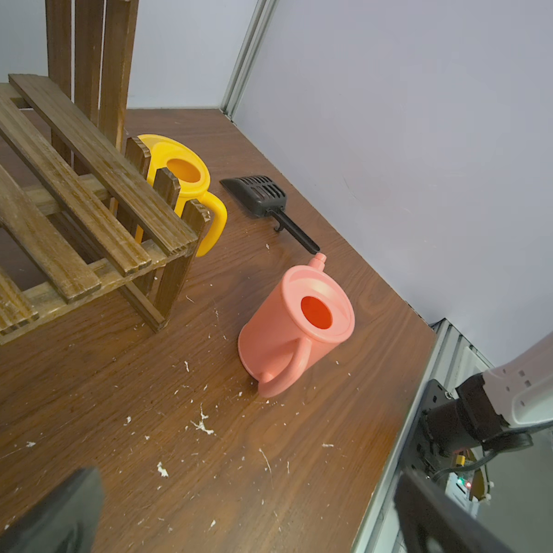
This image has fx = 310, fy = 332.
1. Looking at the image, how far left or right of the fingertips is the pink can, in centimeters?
5.8 centimetres right.
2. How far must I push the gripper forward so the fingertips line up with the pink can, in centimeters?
21.4 centimetres.
